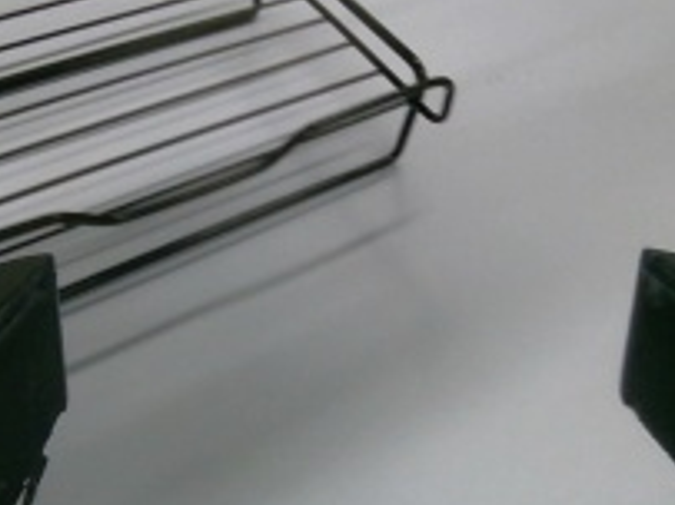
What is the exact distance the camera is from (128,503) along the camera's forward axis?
19.1 cm

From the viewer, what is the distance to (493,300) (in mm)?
251

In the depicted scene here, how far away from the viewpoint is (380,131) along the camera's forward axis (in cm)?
29.6

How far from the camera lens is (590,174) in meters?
0.297

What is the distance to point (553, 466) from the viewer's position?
0.216 meters

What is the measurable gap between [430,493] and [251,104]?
16.9 cm

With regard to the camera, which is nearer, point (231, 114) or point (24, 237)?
point (24, 237)

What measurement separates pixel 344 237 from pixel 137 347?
3.25 inches

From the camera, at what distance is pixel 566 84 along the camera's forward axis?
1.093ft

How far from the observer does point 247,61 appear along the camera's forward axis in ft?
1.028

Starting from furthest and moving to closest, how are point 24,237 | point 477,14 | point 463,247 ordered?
point 477,14 > point 463,247 > point 24,237

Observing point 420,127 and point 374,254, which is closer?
point 374,254

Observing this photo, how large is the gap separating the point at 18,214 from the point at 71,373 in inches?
2.70

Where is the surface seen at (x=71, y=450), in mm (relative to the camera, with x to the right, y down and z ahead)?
(-75, 56, 197)

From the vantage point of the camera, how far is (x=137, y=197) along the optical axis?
257mm

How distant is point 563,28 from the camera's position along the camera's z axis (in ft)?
1.190

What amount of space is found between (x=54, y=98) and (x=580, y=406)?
225 millimetres

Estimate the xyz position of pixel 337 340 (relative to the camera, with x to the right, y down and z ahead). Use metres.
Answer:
(-0.001, 0.028, 0.232)

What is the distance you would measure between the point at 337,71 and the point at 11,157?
0.464 ft

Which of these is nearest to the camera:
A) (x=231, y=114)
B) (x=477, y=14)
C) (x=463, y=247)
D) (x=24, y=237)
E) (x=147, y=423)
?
(x=147, y=423)

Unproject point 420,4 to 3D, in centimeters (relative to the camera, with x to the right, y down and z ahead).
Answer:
(4.0, -12.2, 36.0)

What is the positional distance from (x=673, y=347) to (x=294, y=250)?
0.174 m

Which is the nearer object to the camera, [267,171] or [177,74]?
[267,171]
